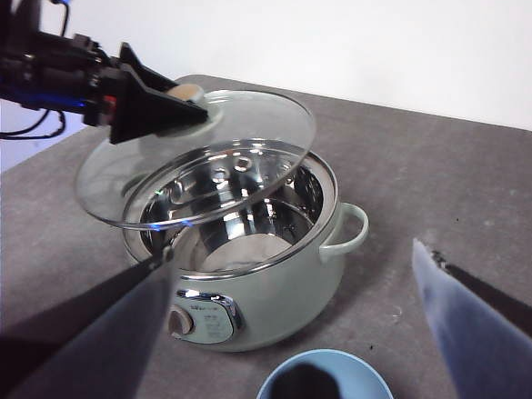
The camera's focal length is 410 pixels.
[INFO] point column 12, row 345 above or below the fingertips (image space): Below
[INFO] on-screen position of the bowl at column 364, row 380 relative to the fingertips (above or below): Below
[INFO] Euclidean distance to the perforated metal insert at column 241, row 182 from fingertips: 371 millimetres
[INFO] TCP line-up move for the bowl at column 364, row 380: Right 60 millimetres; down 233 millimetres
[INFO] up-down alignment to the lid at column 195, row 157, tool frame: Down 79 millimetres
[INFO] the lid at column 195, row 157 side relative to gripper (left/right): Left
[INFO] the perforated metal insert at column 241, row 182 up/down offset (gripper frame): Down 111 millimetres
